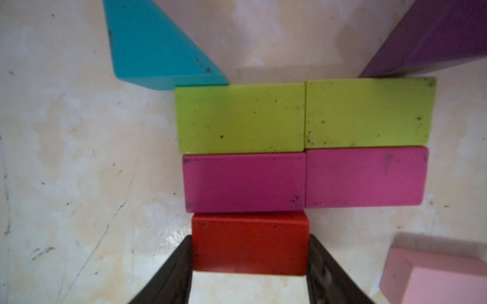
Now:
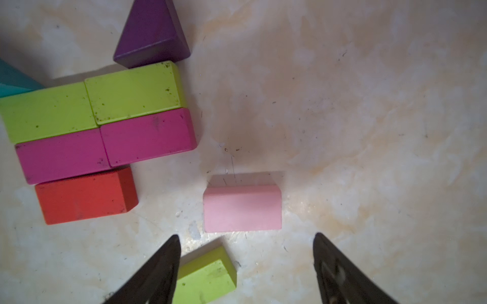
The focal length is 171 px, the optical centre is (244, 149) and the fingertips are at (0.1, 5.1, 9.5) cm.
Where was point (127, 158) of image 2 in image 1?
[333, 202]
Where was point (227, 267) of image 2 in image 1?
out of view
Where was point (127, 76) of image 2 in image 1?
[370, 88]
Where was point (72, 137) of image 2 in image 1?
[265, 159]
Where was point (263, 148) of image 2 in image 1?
[480, 210]
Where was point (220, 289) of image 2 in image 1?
out of view
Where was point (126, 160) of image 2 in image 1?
[329, 204]
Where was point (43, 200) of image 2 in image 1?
[199, 239]
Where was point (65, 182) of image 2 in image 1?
[236, 220]
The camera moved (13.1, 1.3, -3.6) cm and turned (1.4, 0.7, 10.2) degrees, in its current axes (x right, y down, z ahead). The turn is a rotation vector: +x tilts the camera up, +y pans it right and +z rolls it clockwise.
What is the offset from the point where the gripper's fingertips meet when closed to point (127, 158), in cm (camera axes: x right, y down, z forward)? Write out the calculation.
Same point in image 1: (333, 202)
Lens distortion: small
Without the rotation = (333, 202) rotated by (-1.4, -0.7, -10.2) degrees = (339, 190)
Shift in x = 339 - 127 = 212 px
Pixels from centre = 339 - 244 = 95 px
Depth = (focal length * move right - pixels from centre * move ahead) / shift = (171 * 13.1 - 95 * (-3.6)) / 212 = (2240.1 - (-342)) / 212 = 2582.1 / 212 = 12.2 cm
Right of the camera = (x - centre x) * depth / focal length = (127 - 244) * 12.2 / 171 = -8.3 cm
Down from the camera = (y - centre y) * depth / focal length = (158 - 149) * 12.2 / 171 = 0.6 cm
From the fingertips = (right, down, depth) - fingertips = (-8.3, 0.6, 12.2) - (0.1, 5.1, 9.5) = (-8.4, -4.5, 2.7) cm
Would the fingertips close on that exact spot? no
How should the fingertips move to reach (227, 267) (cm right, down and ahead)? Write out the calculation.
Same point in image 1: out of view, so can't triangulate
Depth ~ 14.0 cm
Right of the camera ~ -1.4 cm
Down from the camera ~ 9.0 cm
From the fingertips = (right, down, depth) - fingertips = (-1.4, 9.0, 14.0) - (0.1, 5.1, 9.5) = (-1.5, 3.9, 4.5) cm
Would the fingertips close on that exact spot? no
